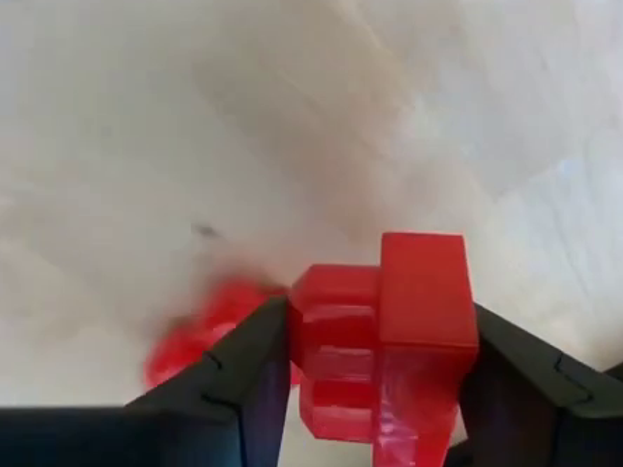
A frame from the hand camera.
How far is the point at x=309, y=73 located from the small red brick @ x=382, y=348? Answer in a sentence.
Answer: Taking depth into account, the point at x=309, y=73 and the small red brick @ x=382, y=348 are 0.083 m apart.
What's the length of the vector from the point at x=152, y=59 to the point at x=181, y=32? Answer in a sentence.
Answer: The Euclidean distance from the point at x=152, y=59 to the point at x=181, y=32 measures 0.011 m.
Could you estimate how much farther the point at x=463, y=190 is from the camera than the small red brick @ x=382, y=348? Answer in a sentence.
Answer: In this image, the point at x=463, y=190 is behind the small red brick @ x=382, y=348 by roughly 0.075 m.
